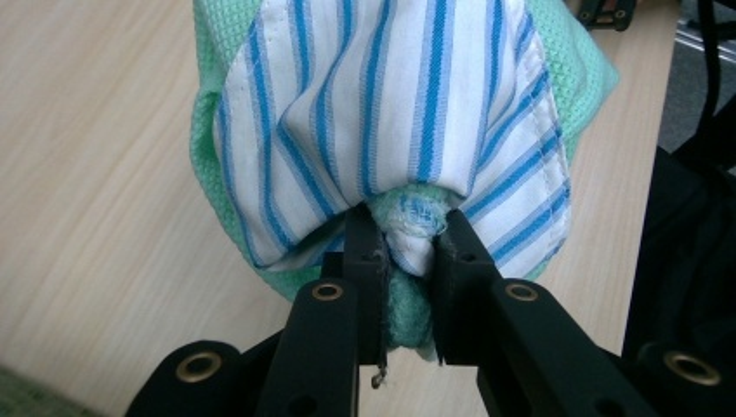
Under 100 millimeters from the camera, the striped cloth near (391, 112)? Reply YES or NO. YES
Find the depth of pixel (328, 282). about 74 millimeters
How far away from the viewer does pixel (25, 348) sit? about 228 millimeters
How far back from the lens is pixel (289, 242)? about 99 millimeters
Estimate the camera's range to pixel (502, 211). about 97 millimeters
